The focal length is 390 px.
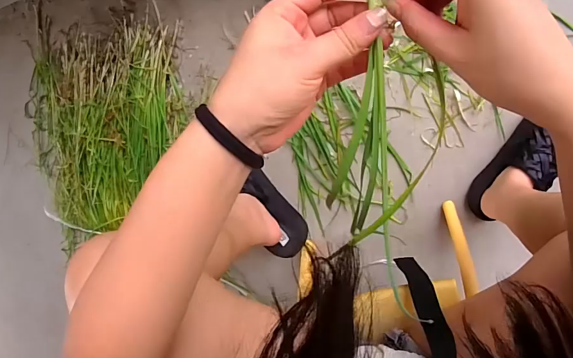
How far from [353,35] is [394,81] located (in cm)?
47.0

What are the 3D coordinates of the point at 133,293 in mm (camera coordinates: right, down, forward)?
(-97, 70, 228)

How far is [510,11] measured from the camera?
146 millimetres

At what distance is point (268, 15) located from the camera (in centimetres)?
22.2

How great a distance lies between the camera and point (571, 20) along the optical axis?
1.717ft

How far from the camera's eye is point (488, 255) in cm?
75.0

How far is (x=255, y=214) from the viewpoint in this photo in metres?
0.654

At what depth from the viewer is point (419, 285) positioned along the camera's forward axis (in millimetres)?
469

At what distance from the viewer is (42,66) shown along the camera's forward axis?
2.713 ft

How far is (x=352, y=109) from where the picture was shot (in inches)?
26.93

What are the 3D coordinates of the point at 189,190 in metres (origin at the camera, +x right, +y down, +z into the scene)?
(-0.056, 0.006, 0.224)

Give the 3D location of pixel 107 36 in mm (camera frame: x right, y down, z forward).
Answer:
(-385, -311, 744)

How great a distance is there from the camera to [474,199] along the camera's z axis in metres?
0.645
